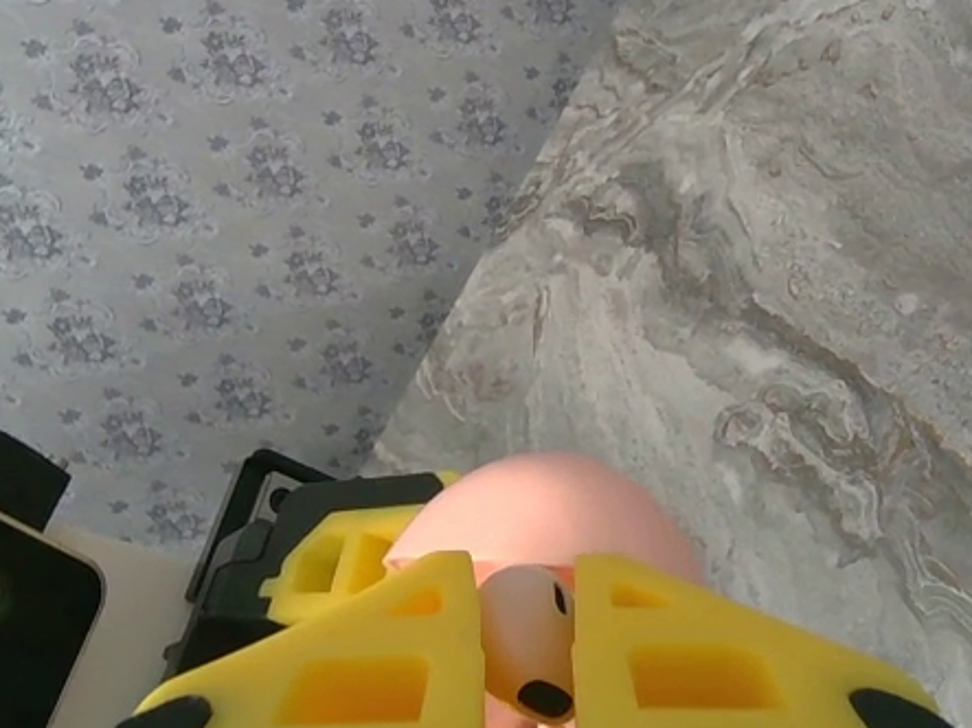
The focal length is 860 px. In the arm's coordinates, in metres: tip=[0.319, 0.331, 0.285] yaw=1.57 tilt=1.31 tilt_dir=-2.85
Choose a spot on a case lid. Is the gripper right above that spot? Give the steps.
Case lid: pixel (549, 505)
Going straight down, the gripper lands at: (528, 598)
Gap right in the image ~ -0.003 m
Gap up in the image ~ 0.015 m
Image right, in the arm's axes = (cos(yaw), sin(yaw)) = (cos(1.57), sin(1.57)) = (0.001, 1.000)
Image up, in the arm's axes = (-sin(yaw), cos(yaw)) = (-1.000, 0.001)
Move = gap right * image right + gap up * image up = -0.003 * (0.001, 1.000) + 0.015 * (-1.000, 0.001) = (-0.015, -0.003) m
Goal = tip + move = (0.319, 0.331) + (-0.015, -0.003) = (0.304, 0.328) m
Length of the move = sqrt((-0.015)**2 + (-0.003)**2) = 0.015 m
Lined up (within 0.02 m)? 0.015 < 0.02, so yes
